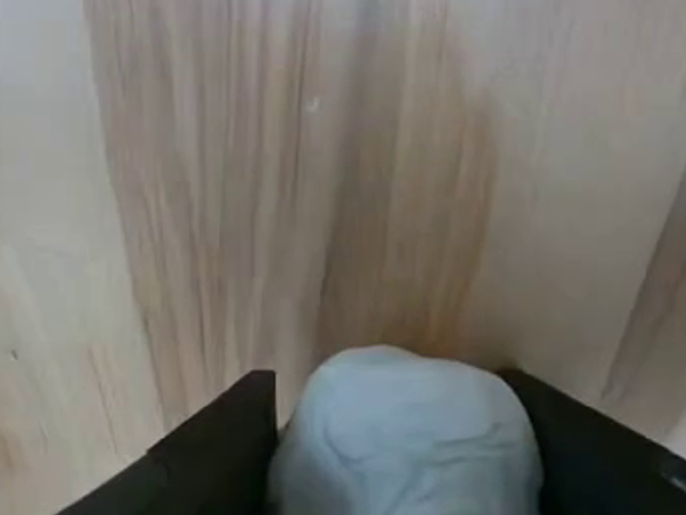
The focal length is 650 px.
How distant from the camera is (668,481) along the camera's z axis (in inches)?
2.65

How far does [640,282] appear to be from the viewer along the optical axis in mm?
99

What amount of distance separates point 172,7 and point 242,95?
0.016 m

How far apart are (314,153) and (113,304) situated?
0.178ft

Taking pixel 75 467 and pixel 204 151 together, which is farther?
pixel 75 467

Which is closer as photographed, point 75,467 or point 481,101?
point 481,101

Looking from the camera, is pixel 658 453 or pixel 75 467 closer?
pixel 658 453

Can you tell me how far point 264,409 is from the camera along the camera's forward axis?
0.090m

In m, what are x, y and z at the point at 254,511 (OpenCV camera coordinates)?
(-0.011, 0.032, 0.080)

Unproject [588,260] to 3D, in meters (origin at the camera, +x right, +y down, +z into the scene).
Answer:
(0.037, 0.001, 0.100)

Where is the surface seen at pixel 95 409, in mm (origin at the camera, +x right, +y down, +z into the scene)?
(-56, 34, 144)

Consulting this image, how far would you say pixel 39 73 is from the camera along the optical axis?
109mm

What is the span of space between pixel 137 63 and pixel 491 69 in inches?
2.15

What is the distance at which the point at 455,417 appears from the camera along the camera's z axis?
0.083 meters

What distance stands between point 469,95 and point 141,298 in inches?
2.84

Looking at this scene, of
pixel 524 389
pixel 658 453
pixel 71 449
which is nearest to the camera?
pixel 658 453

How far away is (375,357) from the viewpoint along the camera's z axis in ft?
0.308

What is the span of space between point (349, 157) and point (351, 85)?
0.036 feet

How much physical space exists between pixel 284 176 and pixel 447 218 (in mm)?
27

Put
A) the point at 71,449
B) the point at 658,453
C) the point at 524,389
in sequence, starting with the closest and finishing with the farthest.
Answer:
the point at 658,453
the point at 524,389
the point at 71,449

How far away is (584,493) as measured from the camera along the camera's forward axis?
7.5cm

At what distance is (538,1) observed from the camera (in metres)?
0.086

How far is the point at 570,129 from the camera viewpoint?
0.092 meters
